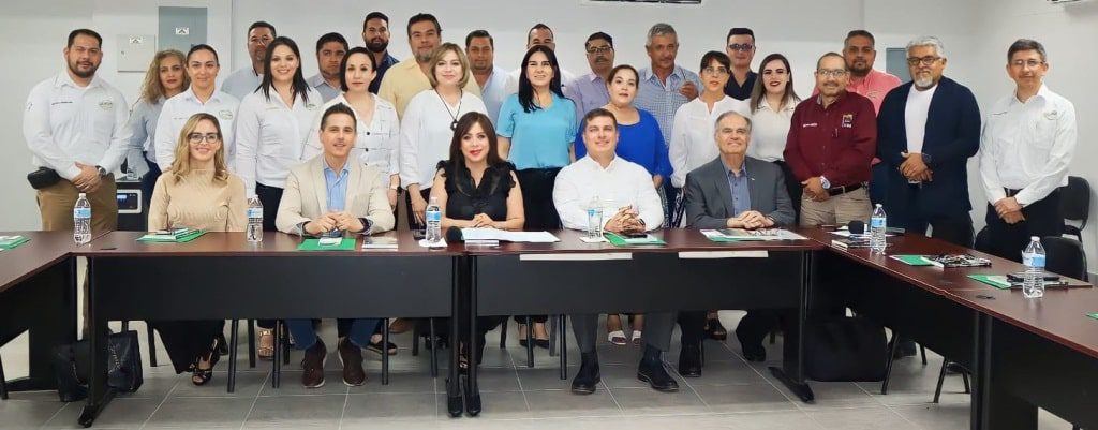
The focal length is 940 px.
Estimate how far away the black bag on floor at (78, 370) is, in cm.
362.9
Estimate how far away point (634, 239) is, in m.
3.74
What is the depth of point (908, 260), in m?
3.43
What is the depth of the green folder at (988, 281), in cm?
303.7
